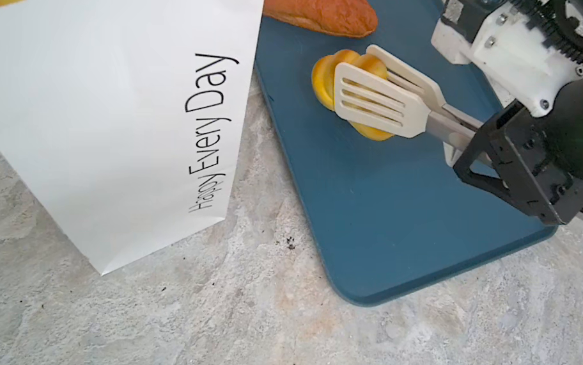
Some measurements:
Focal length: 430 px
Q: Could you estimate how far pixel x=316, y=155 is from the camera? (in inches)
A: 17.0
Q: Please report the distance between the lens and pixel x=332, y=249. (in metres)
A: 0.403
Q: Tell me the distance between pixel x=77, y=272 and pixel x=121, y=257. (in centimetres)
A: 4.5
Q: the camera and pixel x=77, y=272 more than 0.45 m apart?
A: no
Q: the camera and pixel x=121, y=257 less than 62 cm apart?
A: yes
